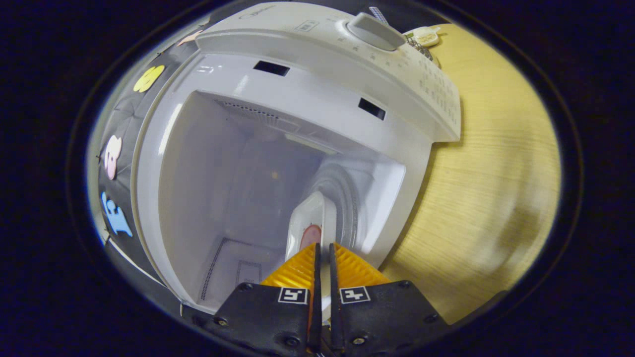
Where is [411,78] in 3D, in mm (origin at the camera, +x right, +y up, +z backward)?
(60, 76, -67)

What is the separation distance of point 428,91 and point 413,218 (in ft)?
0.449

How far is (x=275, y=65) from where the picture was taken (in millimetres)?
77

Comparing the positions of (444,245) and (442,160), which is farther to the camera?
(442,160)

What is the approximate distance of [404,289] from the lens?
0.055m

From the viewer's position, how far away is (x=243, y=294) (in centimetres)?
5.3

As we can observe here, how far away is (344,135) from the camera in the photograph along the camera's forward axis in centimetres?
10.6

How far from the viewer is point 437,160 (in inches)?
5.23

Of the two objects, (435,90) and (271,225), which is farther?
(271,225)

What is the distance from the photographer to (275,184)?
35.8 cm

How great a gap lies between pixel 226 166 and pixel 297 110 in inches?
9.46

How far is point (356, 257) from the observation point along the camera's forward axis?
0.111 m

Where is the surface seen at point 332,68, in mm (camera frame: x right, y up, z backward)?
(9, 81, -75)

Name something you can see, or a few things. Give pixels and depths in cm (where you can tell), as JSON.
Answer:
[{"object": "glass turntable", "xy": [347, 198]}, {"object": "white dish", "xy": [311, 225]}, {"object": "microwave", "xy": [278, 148], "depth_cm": 34.1}]

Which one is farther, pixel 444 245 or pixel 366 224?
pixel 366 224

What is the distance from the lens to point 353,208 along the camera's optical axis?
173mm

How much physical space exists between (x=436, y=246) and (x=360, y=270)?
0.257ft

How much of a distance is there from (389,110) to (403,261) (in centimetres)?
16.5
